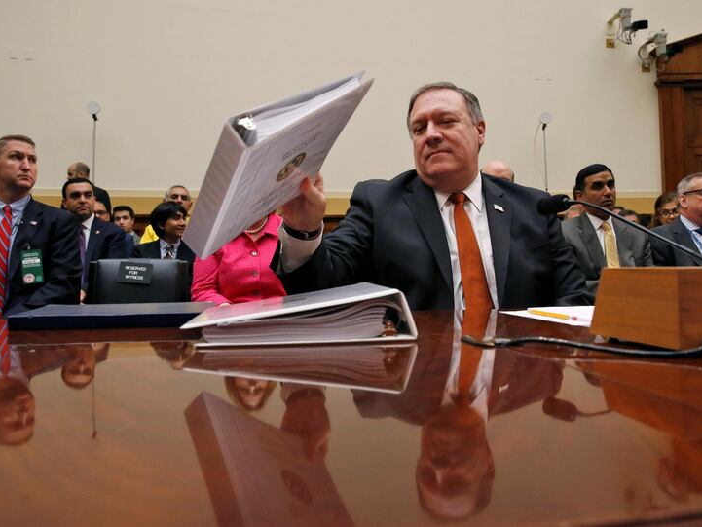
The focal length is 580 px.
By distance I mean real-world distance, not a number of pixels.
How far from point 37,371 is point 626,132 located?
6.36m

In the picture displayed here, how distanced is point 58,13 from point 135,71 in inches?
30.4

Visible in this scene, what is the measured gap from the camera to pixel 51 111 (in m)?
4.84

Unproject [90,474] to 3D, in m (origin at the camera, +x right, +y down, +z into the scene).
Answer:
(-0.12, 0.09, 0.26)

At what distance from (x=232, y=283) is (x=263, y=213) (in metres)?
1.36

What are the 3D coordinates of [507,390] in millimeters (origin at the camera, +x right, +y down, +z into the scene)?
(113, 91, 419)

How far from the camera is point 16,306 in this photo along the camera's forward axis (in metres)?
2.41

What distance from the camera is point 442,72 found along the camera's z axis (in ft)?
18.6

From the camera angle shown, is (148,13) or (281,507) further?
(148,13)

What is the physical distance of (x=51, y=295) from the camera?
2.44 metres

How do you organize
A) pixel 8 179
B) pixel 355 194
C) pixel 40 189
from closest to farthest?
pixel 355 194
pixel 8 179
pixel 40 189

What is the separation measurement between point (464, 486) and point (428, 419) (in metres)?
0.10

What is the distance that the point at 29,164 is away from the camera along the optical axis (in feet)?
8.82

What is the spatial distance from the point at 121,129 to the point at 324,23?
2125 millimetres

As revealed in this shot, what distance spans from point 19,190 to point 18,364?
2.45 m

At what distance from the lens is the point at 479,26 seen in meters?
5.73

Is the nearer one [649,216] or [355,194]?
[355,194]

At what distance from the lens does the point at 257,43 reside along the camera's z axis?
5.33 metres

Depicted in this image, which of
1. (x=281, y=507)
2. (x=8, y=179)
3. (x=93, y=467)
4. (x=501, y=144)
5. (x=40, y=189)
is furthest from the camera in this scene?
(x=501, y=144)

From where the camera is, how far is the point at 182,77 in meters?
5.13

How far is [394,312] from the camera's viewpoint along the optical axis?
2.69 feet

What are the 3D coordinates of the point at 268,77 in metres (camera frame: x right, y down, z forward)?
(-0.77, -1.72, 5.34)
